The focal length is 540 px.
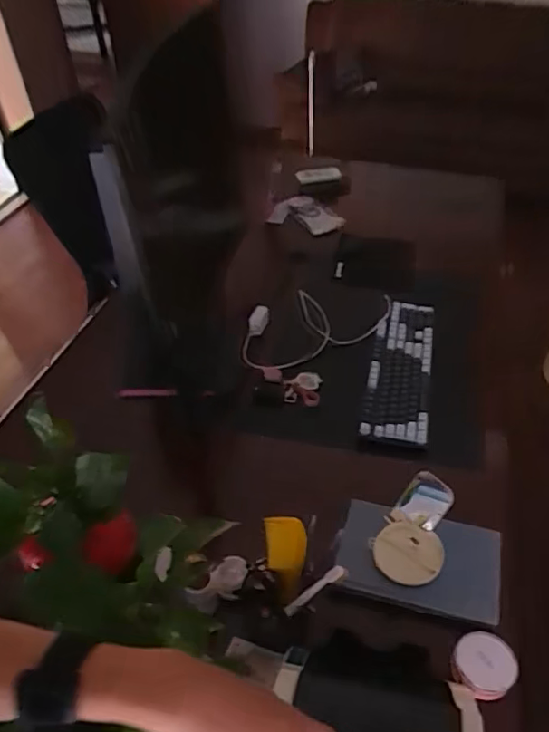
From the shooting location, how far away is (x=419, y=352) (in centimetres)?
109.0

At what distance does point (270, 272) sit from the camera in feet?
4.897

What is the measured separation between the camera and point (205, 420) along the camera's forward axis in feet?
3.372

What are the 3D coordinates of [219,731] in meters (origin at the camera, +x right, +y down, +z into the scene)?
(-0.034, 0.225, 0.304)

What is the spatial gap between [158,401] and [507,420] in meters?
1.153

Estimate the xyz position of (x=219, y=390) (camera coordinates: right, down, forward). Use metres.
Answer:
(-0.100, 0.051, 1.052)

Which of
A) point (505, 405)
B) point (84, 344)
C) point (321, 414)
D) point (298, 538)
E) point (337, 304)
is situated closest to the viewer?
point (298, 538)

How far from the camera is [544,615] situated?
1.314m

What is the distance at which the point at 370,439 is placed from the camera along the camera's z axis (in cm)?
94.7

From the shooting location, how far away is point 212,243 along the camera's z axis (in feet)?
5.258

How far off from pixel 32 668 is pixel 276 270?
125.5 cm

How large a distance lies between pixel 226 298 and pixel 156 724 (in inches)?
52.15

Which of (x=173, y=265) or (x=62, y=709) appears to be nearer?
(x=62, y=709)

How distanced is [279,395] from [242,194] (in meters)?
0.741

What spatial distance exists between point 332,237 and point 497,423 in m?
0.806

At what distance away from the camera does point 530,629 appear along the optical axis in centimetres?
134.1

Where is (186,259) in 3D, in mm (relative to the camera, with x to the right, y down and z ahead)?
(-236, -283, 1601)

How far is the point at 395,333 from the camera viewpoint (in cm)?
115.5

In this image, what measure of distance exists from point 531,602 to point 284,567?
1065 millimetres

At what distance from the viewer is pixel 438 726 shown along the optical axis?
0.468 metres

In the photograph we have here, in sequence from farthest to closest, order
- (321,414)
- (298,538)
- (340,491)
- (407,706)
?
(321,414)
(340,491)
(298,538)
(407,706)

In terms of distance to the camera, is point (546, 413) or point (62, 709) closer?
point (62, 709)

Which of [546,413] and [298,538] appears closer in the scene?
[298,538]
